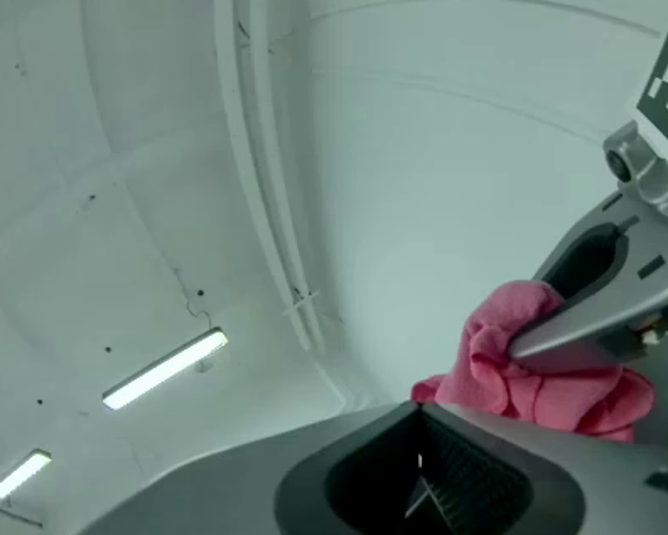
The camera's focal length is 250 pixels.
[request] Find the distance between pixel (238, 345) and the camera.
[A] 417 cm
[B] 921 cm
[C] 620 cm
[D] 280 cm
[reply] [D] 280 cm
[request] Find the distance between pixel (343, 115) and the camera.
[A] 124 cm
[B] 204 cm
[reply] [A] 124 cm
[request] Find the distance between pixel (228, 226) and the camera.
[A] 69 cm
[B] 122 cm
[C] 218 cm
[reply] [C] 218 cm
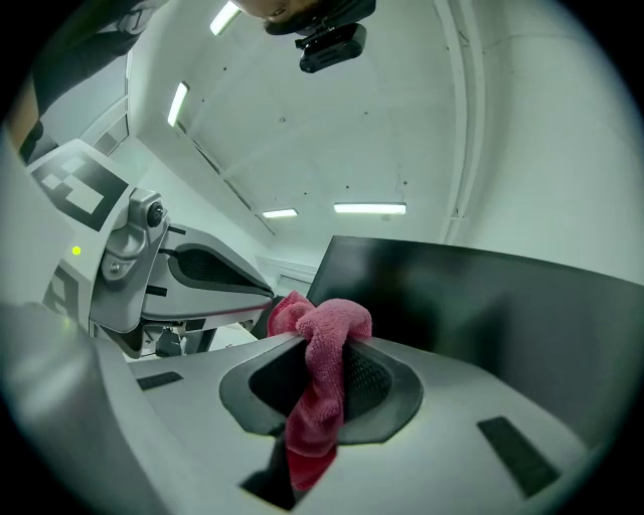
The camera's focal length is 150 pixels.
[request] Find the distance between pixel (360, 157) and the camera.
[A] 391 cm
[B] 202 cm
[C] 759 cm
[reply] [B] 202 cm
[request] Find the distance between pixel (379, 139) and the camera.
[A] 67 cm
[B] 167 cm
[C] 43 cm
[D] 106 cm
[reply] [B] 167 cm
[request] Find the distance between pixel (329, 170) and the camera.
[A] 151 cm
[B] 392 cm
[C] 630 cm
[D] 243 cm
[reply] [D] 243 cm
